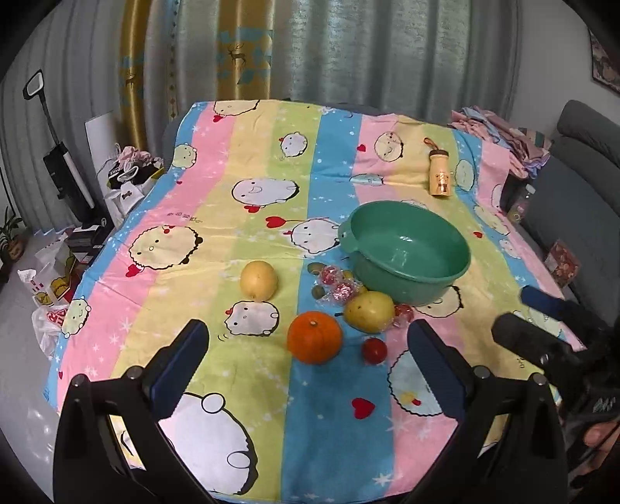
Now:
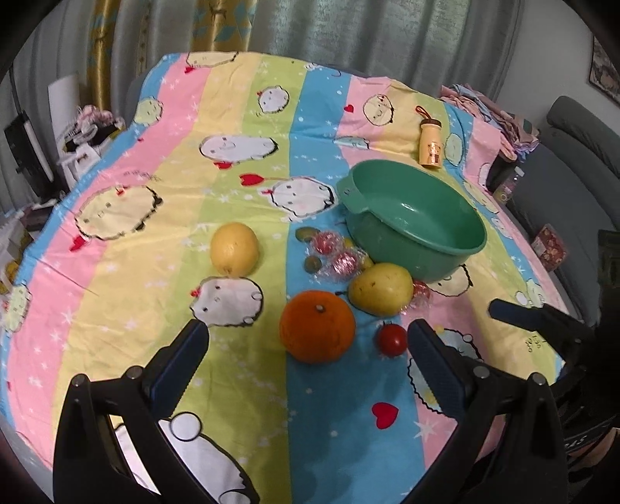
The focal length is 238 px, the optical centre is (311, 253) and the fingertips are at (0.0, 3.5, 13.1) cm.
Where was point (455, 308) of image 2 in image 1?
[442, 327]
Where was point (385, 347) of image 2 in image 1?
[368, 356]
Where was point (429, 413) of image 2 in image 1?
[402, 412]
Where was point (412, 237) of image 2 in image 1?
[392, 271]
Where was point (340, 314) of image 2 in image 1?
[330, 329]
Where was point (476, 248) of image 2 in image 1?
[453, 276]
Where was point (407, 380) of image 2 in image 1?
[385, 384]
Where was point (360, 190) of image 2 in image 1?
[355, 232]
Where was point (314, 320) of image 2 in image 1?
[309, 332]
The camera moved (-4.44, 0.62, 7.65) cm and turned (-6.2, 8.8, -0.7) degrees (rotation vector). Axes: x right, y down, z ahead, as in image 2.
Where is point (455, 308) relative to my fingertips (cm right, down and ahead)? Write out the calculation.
Same point in image 1: (442, 327)
Lens distortion: too large to triangulate
Estimated depth ≈ 25.8 cm
Right of the camera ≈ 18.5 cm
Down from the camera ≈ 7.0 cm
Offset = (right, down, depth) - fingertips = (18.5, 7.0, 25.8) - (0.0, 3.5, 13.1) = (18.5, 3.5, 12.7) cm
If I closed now, would that point be between the fingertips? no
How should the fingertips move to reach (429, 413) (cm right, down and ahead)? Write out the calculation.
Same point in image 1: (402, 412)
Lens distortion: too large to triangulate
Estimated depth ≈ 16.5 cm
Right of the camera ≈ 11.1 cm
Down from the camera ≈ 15.0 cm
Offset = (right, down, depth) - fingertips = (11.1, 15.0, 16.5) - (0.0, 3.5, 13.1) = (11.1, 11.5, 3.4) cm
If I closed now, would that point be between the fingertips? no
